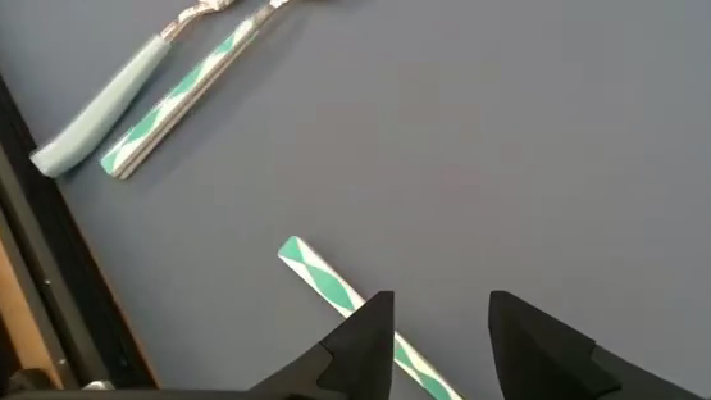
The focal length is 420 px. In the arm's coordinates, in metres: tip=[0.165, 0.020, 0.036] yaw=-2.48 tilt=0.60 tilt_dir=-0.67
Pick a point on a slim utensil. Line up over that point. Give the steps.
Slim utensil: pixel (74, 142)
Spot straight below the gripper: (451, 314)
Gap right in the picture ≈ -0.175 m
Gap up in the picture ≈ 0.082 m
Picture right, in the arm's axes = (cos(yaw), sin(yaw)) = (cos(-2.48), sin(-2.48)) = (-0.789, -0.614)
Picture up, in the arm's axes = (-sin(yaw), cos(yaw)) = (0.614, -0.789)
Move = gap right × picture right + gap up × picture up = -0.175 × (-0.789, -0.614) + 0.082 × (0.614, -0.789) = (0.188, 0.043) m
Target = tip + move = (0.165, 0.020) + (0.188, 0.043) = (0.353, 0.063) m
Length of the move = √(0.188² + 0.043²) = 0.193 m
Lined up before the move (within 0.02 m)? 0.193 ≥ 0.02, so no
